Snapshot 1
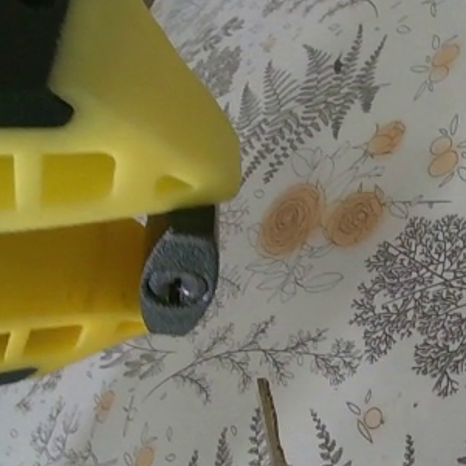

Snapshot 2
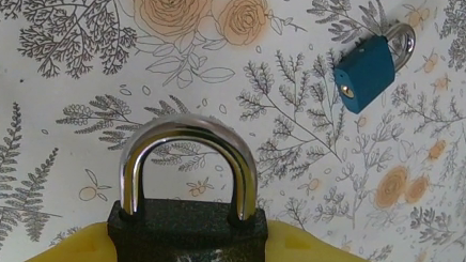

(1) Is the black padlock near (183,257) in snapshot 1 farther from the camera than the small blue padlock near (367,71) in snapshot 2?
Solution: No.
